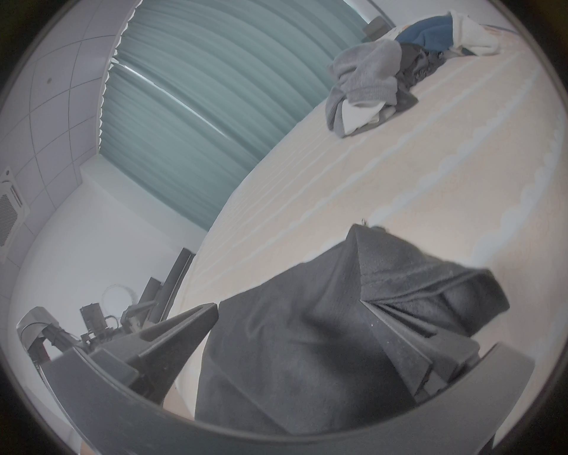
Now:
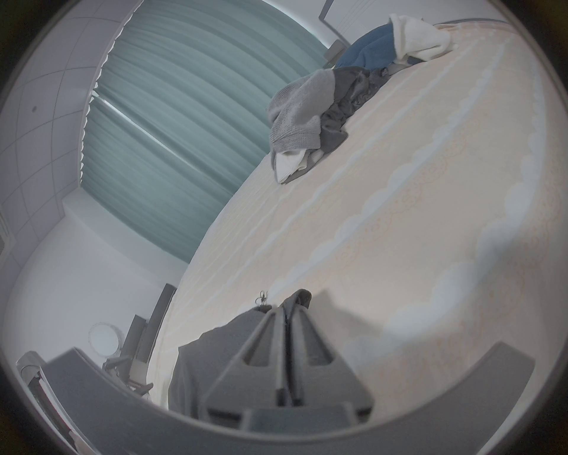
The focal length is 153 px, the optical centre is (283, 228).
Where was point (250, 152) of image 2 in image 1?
[281, 119]
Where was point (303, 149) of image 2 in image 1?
[382, 102]
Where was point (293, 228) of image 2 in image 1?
[383, 167]
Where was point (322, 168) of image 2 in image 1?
[398, 122]
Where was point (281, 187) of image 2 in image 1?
[344, 140]
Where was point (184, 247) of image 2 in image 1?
[203, 214]
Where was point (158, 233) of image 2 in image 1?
[178, 198]
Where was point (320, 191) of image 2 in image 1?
[405, 138]
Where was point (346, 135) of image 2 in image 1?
[417, 100]
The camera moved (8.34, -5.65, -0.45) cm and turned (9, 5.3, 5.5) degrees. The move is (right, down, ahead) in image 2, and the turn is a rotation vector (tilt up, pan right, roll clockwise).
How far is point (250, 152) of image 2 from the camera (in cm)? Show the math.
Same point in image 1: (281, 119)
Lens distortion: too large to triangulate
Depth: about 137.4 cm
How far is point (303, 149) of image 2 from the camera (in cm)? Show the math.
Same point in image 1: (382, 102)
Lens distortion: too large to triangulate
Depth: about 20.8 cm
